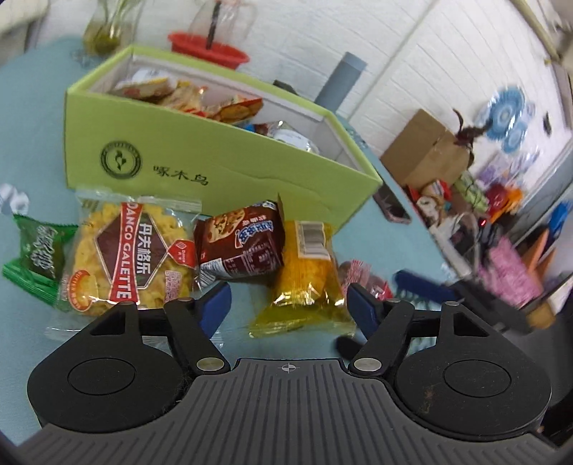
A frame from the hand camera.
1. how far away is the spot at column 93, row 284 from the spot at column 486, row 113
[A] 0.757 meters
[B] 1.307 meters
[B]
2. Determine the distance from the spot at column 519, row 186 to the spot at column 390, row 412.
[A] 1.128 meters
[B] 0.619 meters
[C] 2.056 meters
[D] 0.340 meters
[C]
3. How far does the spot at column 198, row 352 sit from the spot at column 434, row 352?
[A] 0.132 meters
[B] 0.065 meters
[B]
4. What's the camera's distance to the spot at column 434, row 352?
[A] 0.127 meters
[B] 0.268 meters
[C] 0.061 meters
[C]
